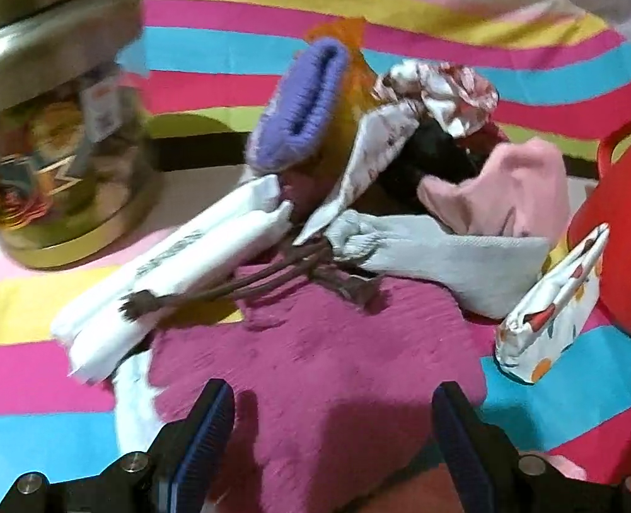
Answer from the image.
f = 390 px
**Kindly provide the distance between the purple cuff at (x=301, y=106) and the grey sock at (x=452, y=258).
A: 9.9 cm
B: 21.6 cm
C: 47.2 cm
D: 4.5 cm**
A

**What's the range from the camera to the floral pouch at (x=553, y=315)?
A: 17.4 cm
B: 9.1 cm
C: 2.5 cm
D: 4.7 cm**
A

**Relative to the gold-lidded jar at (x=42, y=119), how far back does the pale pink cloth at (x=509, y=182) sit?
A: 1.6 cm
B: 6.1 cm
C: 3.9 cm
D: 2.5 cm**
C

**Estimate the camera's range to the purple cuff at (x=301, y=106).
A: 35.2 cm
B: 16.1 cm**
B

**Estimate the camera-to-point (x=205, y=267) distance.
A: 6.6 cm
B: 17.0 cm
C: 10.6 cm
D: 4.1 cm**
B

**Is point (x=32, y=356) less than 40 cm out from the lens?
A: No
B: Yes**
B

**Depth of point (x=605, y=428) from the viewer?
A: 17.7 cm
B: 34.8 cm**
A

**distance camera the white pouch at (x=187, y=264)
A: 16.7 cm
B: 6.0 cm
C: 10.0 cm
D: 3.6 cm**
A

